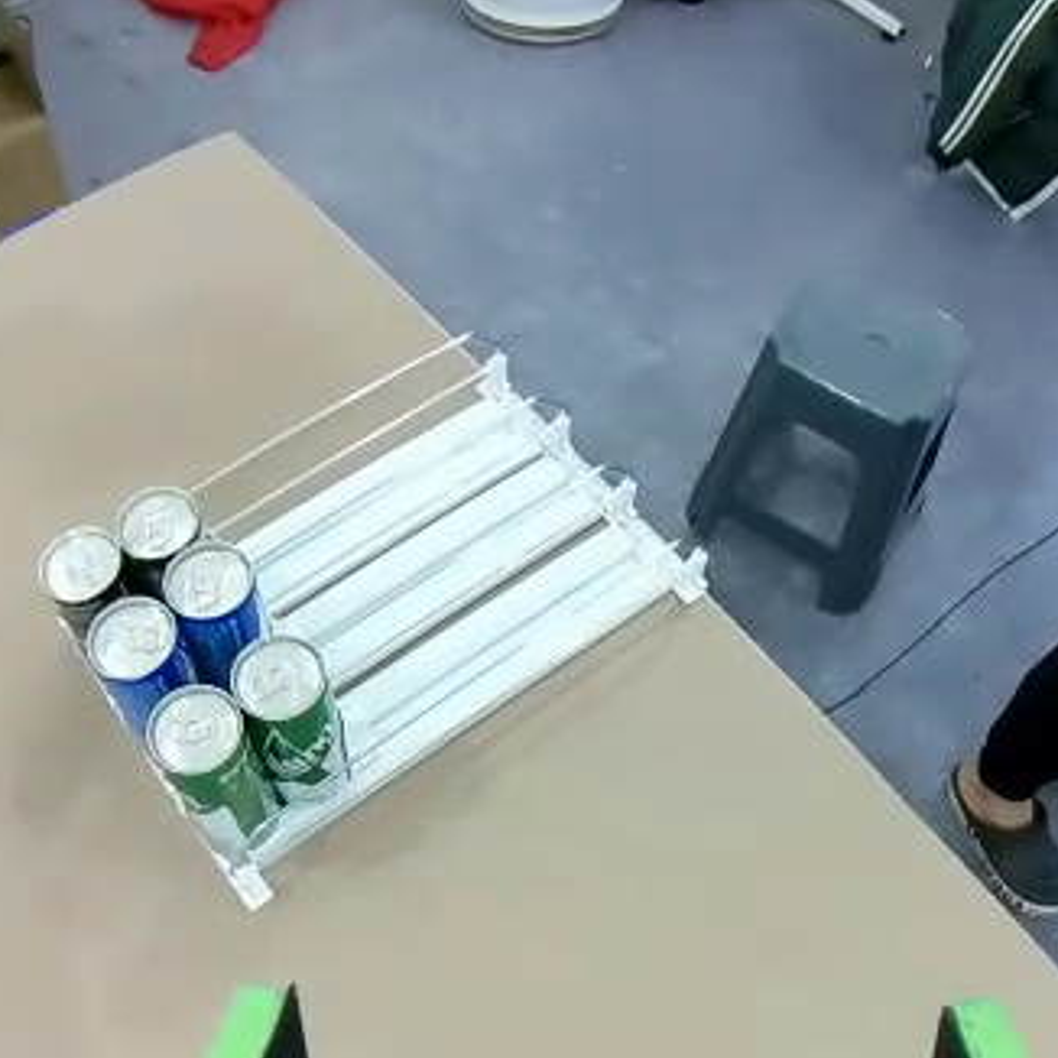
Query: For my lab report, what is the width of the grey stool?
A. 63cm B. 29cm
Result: B. 29cm
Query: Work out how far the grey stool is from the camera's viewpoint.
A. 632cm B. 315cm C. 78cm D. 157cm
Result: D. 157cm
